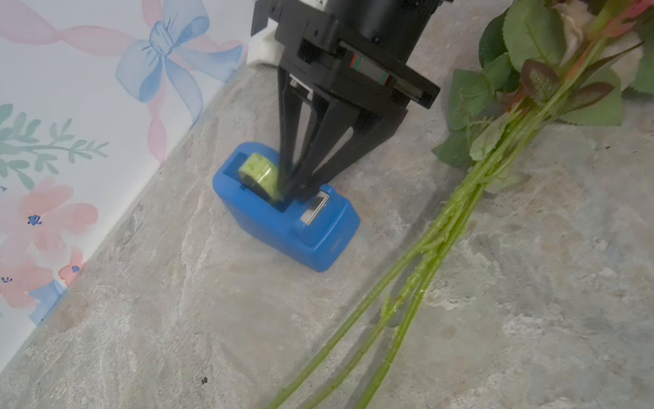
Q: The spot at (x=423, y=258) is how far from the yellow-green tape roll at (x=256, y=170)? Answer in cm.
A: ~13.1 cm
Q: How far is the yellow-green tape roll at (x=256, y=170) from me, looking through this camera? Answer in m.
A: Roughly 0.269 m.
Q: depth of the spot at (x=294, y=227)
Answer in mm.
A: Close to 248 mm.
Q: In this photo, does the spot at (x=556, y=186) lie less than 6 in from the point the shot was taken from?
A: no
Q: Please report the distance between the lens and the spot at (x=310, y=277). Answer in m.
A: Estimated at 0.271 m.
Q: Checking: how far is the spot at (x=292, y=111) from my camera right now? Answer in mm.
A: The camera is 244 mm from the spot at (x=292, y=111).
